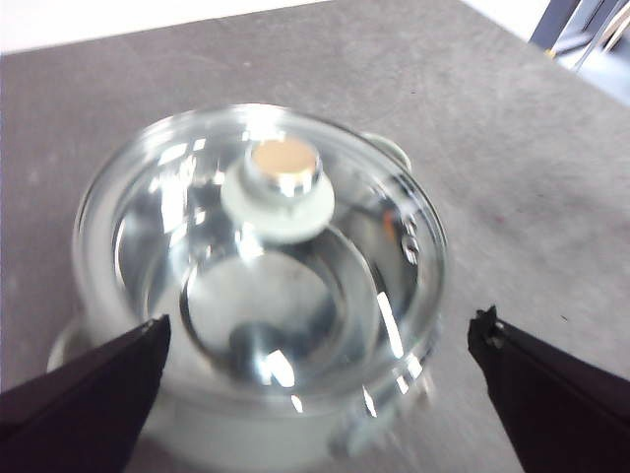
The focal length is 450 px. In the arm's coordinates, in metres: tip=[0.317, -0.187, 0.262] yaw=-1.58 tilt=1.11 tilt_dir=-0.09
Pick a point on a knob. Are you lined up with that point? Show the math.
Knob: pixel (278, 181)
Going straight down, the gripper lands: below the picture
Error right in the picture: about -0.016 m
Error up in the picture: about 0.124 m
Picture right, in the arm's axes = (cos(yaw), sin(yaw)) = (cos(-1.58), sin(-1.58)) = (-0.009, -1.000)
Picture up, in the arm's axes = (-sin(yaw), cos(yaw)) = (1.000, -0.009)
Move = error right * picture right + error up * picture up = -0.016 * (-0.009, -1.000) + 0.124 * (1.000, -0.009) = (0.124, 0.015) m
New position = tip + move = (0.317, -0.187) + (0.124, 0.015) = (0.441, -0.172) m
Length of the move = sqrt(0.124^2 + 0.015^2) = 0.125 m
Lined up (within 0.02 m)? 0.125 >= 0.02, so no
